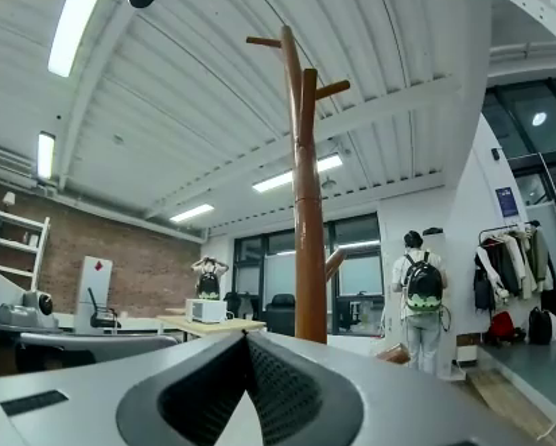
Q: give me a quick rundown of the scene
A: It's an indoor workspace with a white ribbed ceiling, a brick wall at the left and big dark-framed windows at the back. A brown wooden stand with peg-like branches rises in the middle, and two people are standing further back. Clothes hang on a rail at the right, and a dark gripper-like part fills the bottom of the view.
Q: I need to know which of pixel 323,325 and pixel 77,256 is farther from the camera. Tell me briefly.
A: Pixel 77,256 is farther.
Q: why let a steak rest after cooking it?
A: Resting lets the juices settle back into the meat so less runs out when you cut it.
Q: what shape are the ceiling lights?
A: long, thin rectangles
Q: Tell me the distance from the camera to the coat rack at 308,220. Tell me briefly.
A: About 0.22 m.
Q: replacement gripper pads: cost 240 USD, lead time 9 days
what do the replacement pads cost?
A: 240 USD
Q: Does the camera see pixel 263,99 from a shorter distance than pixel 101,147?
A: Yes
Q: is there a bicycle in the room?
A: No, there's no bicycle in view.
